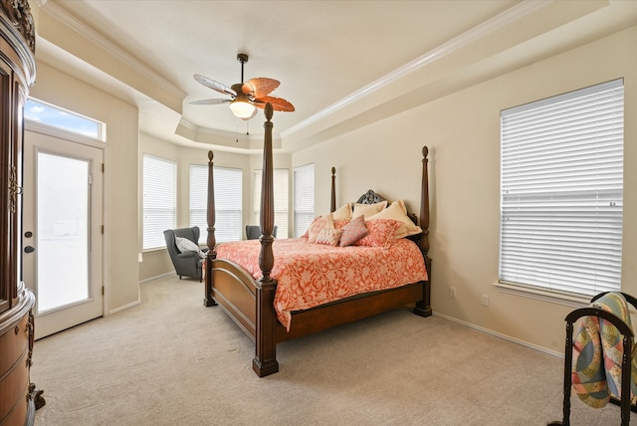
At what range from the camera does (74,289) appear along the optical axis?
3.06 m

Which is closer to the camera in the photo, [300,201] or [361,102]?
[361,102]

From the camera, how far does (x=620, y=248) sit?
7.13ft

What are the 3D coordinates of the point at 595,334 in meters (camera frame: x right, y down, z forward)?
(1.41, 0.62, 1.40)

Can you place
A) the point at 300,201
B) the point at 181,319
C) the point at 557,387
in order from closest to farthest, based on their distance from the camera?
the point at 557,387
the point at 181,319
the point at 300,201

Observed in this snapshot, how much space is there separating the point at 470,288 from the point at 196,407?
2866mm

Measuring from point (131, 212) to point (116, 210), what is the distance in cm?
21

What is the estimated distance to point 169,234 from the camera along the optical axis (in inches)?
200

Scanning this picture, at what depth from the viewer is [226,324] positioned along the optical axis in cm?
316

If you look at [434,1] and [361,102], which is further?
[361,102]

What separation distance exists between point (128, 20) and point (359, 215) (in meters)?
3.28

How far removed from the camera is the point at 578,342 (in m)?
1.43

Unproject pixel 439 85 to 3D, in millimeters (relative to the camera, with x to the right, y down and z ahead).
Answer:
(1331, -1408, 3035)

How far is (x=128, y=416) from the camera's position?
68.0 inches

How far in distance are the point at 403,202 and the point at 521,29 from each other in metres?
2.12

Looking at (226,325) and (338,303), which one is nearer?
(338,303)

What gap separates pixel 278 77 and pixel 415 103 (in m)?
1.78

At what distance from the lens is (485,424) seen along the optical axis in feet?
5.48

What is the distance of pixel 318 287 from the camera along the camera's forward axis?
246cm

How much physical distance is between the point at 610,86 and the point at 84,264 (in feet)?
17.6

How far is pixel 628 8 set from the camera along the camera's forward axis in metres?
1.92

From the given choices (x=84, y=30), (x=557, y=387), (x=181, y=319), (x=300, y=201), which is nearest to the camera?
(x=557, y=387)

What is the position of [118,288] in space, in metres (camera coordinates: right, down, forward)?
(-2.59, 0.97, 3.57)
